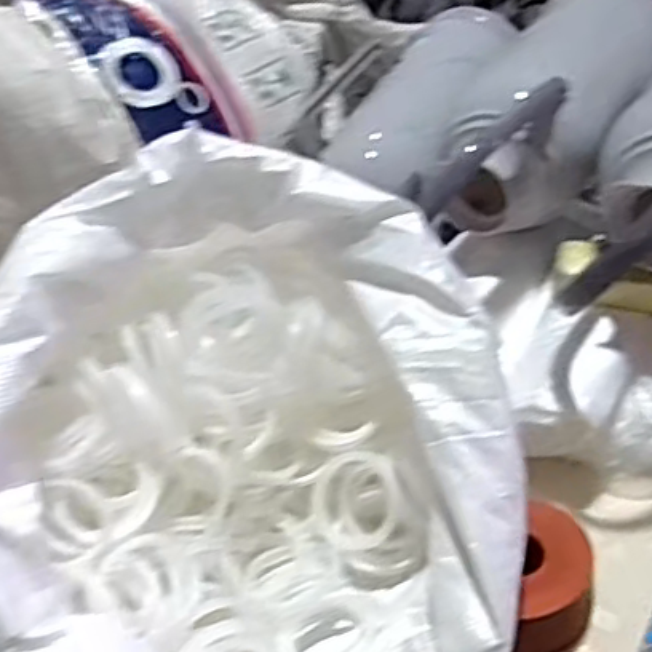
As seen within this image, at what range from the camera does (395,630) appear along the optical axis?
54.9 cm

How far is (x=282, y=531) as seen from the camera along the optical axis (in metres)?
0.610

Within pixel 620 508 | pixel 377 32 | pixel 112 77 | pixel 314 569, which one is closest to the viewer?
pixel 314 569

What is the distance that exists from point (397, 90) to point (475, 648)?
0.614 meters

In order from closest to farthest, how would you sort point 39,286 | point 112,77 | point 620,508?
1. point 39,286
2. point 620,508
3. point 112,77

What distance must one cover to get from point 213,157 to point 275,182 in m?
0.044

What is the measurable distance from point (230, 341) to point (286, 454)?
3.58 inches

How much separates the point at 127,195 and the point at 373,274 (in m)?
0.165

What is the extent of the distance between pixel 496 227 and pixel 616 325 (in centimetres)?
13.5

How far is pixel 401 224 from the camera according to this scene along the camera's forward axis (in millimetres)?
580

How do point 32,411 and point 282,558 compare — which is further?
point 282,558

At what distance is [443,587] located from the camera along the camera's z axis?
1.705ft

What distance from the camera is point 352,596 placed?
0.570 m

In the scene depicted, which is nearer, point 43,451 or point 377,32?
point 43,451

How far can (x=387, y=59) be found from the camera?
95.9 cm

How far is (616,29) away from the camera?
2.950 feet

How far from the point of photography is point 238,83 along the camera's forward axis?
89.2 centimetres

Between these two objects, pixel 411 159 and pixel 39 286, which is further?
pixel 411 159

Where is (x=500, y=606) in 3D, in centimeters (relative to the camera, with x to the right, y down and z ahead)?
(9.8, 15.7, 49.5)

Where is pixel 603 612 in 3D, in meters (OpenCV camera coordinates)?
(0.185, 0.191, 0.583)

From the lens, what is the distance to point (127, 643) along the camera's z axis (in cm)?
48.8

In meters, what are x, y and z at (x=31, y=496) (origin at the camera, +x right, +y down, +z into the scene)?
(-0.167, 0.097, 0.520)

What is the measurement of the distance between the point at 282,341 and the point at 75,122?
327 millimetres
